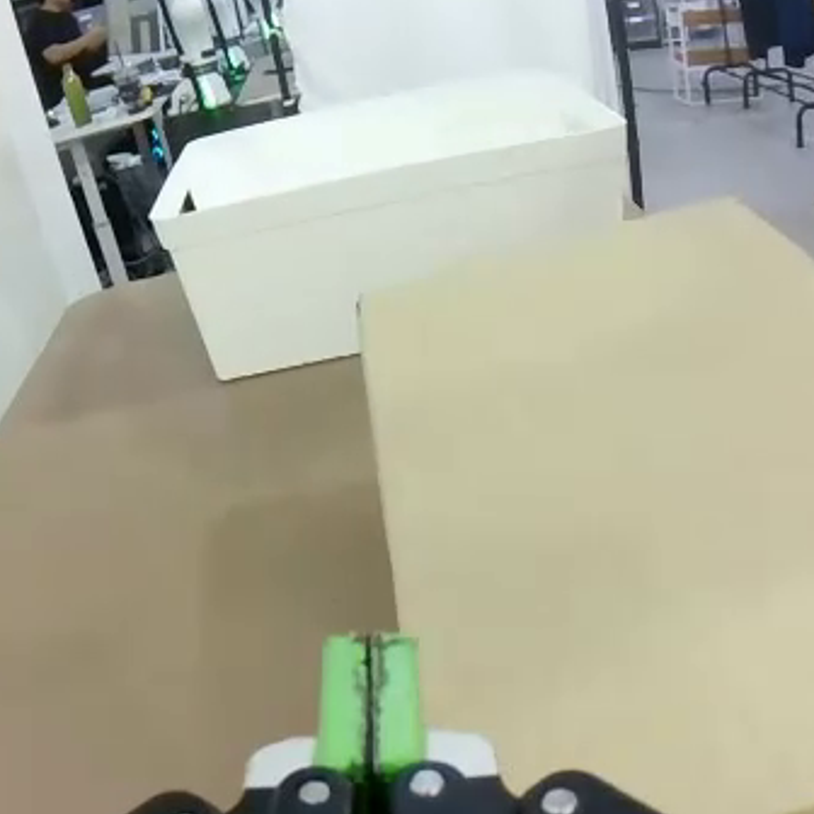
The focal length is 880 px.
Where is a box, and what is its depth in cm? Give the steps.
Position in the image: (284, 219)
Opposite edges: (180, 270), (624, 159)
Size in the image = √((624 − 180)² + (270 − 159)²) = 458 px
Actual size ≈ 33.1 cm
Depth = focal length × actual size ÷ size in the image = 880 × 33.1 ÷ 458 = 63.6 cm
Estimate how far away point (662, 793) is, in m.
0.182
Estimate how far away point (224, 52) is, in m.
3.020
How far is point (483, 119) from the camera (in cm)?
78.8
